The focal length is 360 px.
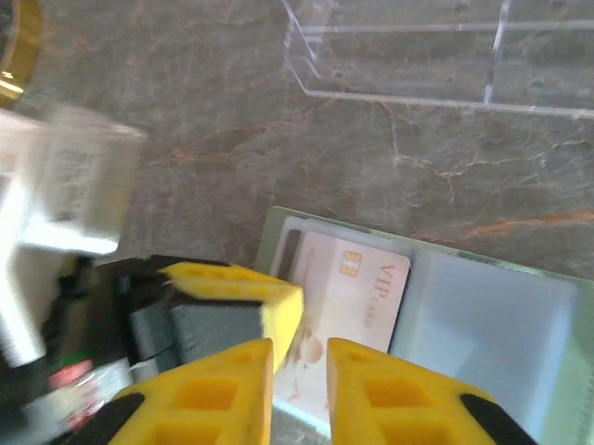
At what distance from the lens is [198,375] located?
2.79 inches

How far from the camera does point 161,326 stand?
130 millimetres

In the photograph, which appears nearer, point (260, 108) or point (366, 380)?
point (366, 380)

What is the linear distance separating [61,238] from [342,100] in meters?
0.154

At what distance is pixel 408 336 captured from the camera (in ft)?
0.539

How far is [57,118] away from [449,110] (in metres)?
0.163

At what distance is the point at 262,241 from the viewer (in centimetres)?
21.3

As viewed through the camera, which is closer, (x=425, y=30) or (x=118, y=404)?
(x=118, y=404)

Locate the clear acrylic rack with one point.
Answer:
[418, 56]

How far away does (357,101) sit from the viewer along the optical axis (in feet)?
0.656

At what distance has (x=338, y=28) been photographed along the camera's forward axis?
211 mm

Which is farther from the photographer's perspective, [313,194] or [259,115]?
[259,115]

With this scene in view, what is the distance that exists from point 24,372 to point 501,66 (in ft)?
0.727

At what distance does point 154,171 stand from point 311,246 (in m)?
0.139

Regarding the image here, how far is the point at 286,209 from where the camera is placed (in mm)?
209

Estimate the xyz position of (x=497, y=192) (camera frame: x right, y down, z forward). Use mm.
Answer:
(89, -12, 164)

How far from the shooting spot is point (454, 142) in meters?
0.175

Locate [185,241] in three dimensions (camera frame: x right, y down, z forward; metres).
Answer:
(-0.076, 0.014, 0.238)
